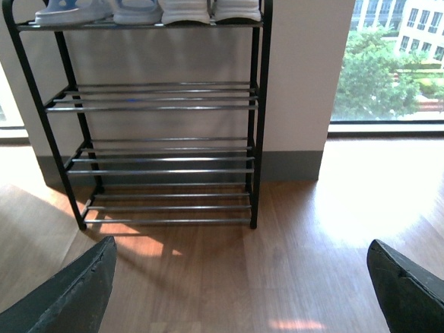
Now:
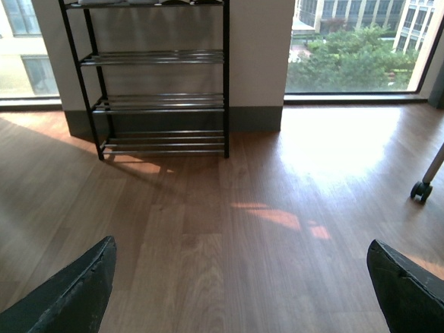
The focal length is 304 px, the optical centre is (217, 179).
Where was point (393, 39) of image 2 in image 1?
[396, 39]
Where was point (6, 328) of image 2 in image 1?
on the gripper
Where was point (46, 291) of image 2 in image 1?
on the gripper
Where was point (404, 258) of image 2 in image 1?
on the gripper
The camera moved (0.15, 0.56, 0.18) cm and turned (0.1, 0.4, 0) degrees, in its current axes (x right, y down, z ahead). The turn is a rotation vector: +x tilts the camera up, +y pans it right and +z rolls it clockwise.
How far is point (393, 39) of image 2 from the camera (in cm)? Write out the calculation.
Match in image 1: (396, 39)
Lens distortion: small
With the camera's turn undone = (396, 39) rotated by (-0.1, -0.4, 0) degrees = (393, 40)
Disparity in y = 40 - 39 = 1 px, too small to triangulate
Estimated depth: about 145.3 cm
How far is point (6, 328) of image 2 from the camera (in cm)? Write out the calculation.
Match in image 1: it moves with the camera, so can't triangulate
Estimated depth: about 6.1 cm
